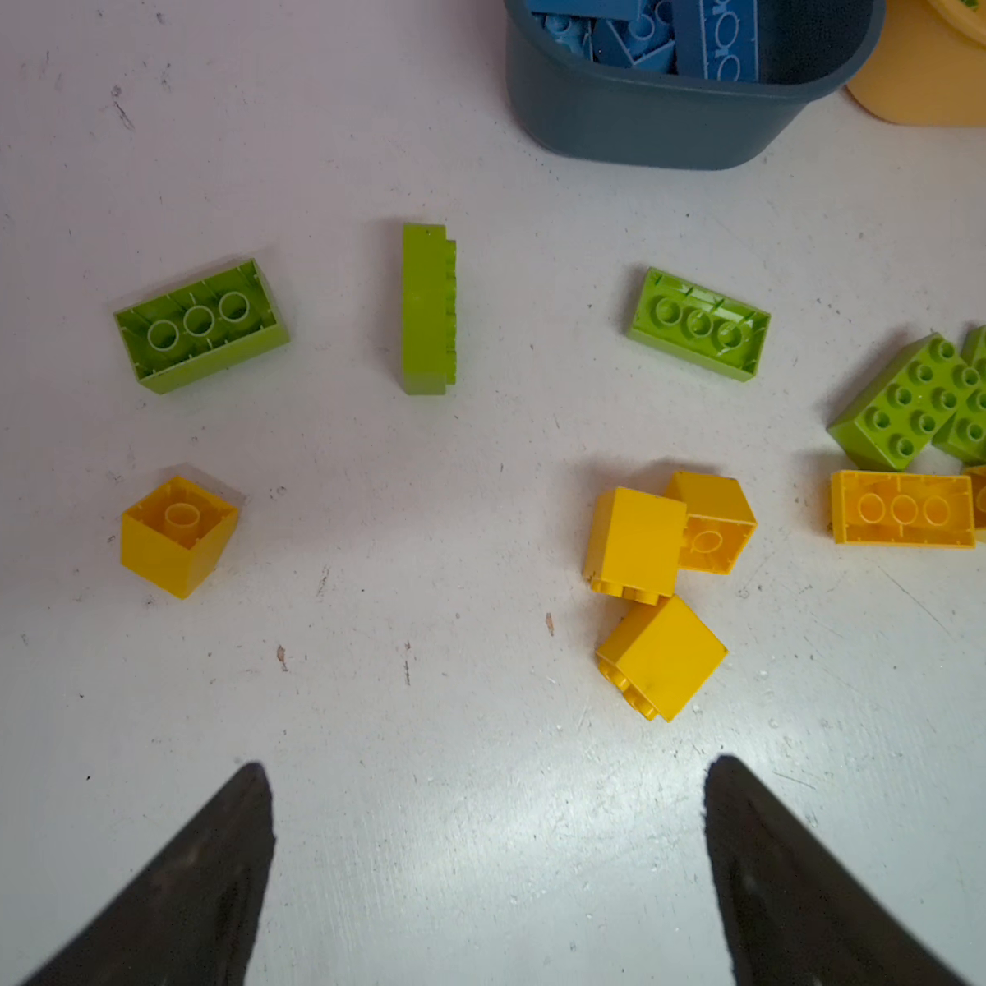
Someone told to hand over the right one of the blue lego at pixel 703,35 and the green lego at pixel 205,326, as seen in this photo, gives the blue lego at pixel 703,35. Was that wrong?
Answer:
no
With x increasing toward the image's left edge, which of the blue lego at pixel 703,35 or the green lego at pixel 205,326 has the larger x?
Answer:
the green lego
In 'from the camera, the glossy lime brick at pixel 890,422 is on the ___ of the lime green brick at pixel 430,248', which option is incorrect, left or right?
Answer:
left
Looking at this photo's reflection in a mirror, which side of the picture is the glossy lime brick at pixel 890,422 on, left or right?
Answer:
left
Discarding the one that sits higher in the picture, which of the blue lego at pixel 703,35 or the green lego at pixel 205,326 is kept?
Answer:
the green lego
